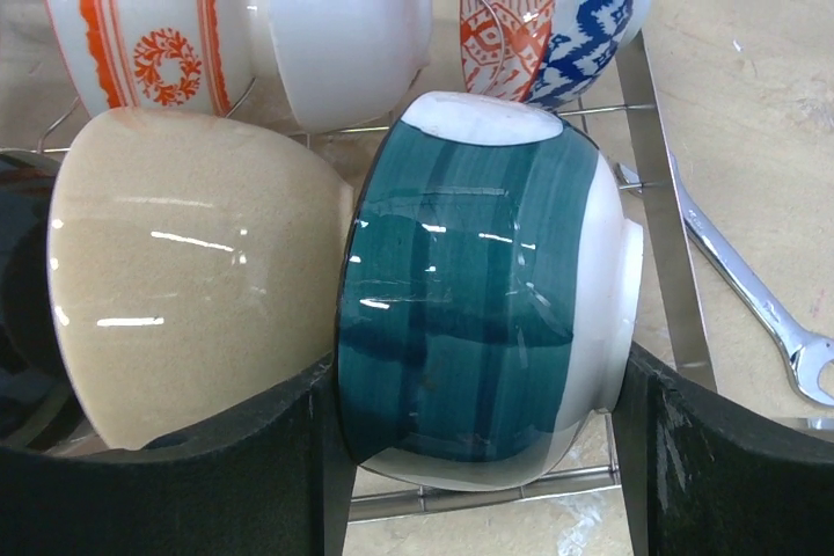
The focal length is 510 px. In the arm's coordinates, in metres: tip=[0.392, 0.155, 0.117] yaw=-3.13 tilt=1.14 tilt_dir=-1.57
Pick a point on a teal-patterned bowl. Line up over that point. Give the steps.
Teal-patterned bowl: at (492, 284)
Spot straight below the gripper: (488, 337)
Offset right in the picture: about -0.001 m
Offset up in the picture: about 0.003 m
Picture right, in the arm's axes = (cos(yaw), sin(yaw)) = (cos(-3.13), sin(-3.13)) = (-1.000, -0.012)
Picture up, in the arm's axes = (-sin(yaw), cos(yaw)) = (0.012, -1.000)
Move = offset right * picture right + offset up * picture up = -0.001 * (-1.000, -0.012) + 0.003 * (0.012, -1.000) = (0.001, -0.003) m
Target = tip + move = (0.392, 0.155) + (0.001, -0.003) = (0.393, 0.152) m
Length of the move = sqrt(0.001^2 + (-0.003)^2) = 0.003 m
Lined up already (within 0.02 m)? 0.003 < 0.02, so yes
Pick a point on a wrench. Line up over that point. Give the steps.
Wrench: at (810, 350)
Spot straight below the gripper: (488, 337)
Offset right in the picture: about 0.170 m
Offset up in the picture: about 0.009 m (measured parallel to the ground, though from here the point appears below the landing spot)
Picture right, in the arm's axes = (cos(yaw), sin(yaw)) = (cos(-3.13), sin(-3.13)) = (-1.000, -0.012)
Picture up, in the arm's axes = (-sin(yaw), cos(yaw)) = (0.012, -1.000)
Move = offset right * picture right + offset up * picture up = 0.170 * (-1.000, -0.012) + 0.009 * (0.012, -1.000) = (-0.170, -0.011) m
Target = tip + move = (0.392, 0.155) + (-0.170, -0.011) = (0.222, 0.144) m
Length of the move = sqrt((-0.170)^2 + (-0.011)^2) = 0.170 m
Lined up already (within 0.02 m)? 0.170 >= 0.02, so no
